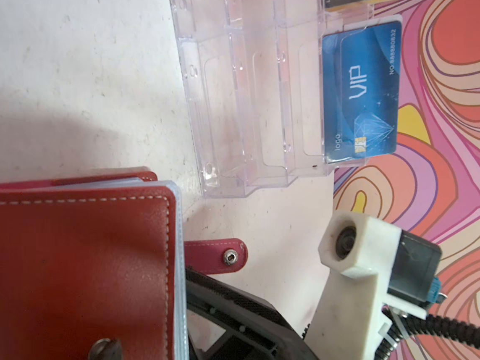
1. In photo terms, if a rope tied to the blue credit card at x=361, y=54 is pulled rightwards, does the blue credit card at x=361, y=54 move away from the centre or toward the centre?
away from the centre
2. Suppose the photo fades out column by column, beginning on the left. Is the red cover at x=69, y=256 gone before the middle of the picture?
yes
